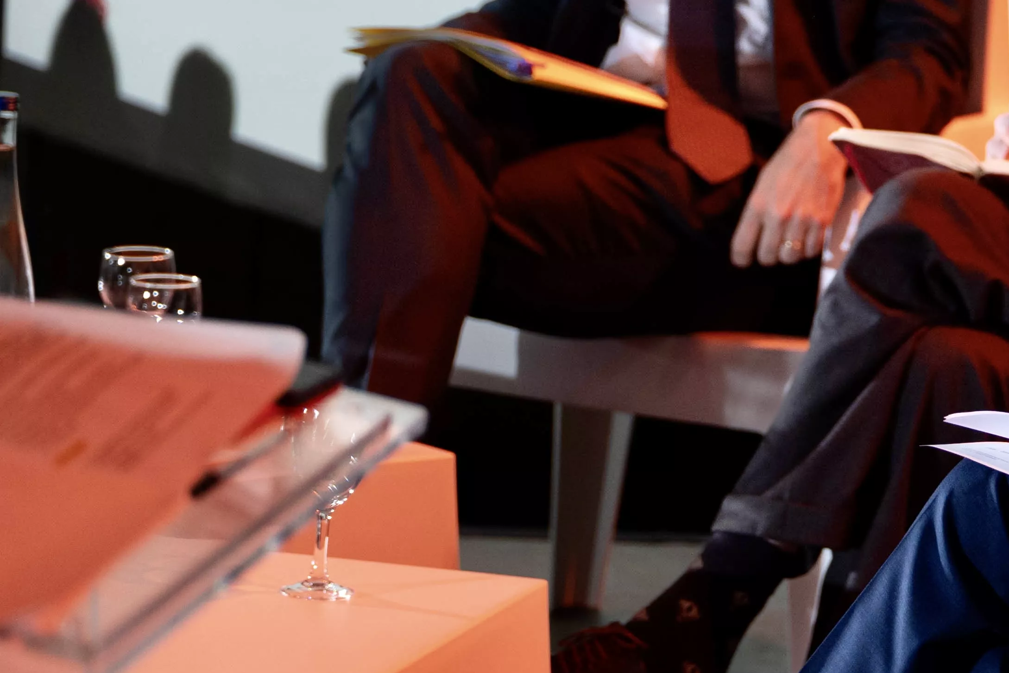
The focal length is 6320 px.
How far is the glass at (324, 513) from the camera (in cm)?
513.6
